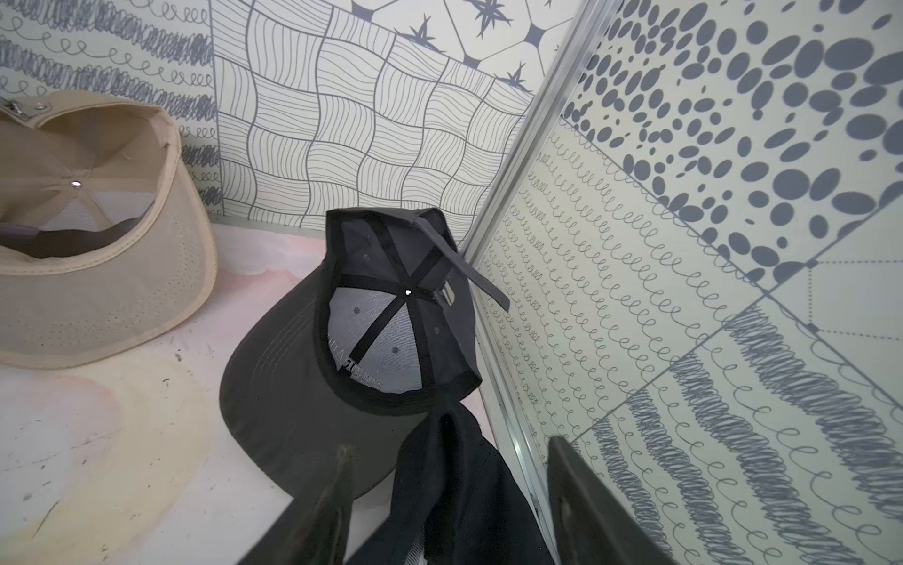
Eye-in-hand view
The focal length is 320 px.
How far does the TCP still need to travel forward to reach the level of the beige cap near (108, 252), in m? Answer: 0.191
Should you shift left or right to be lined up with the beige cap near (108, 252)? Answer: left
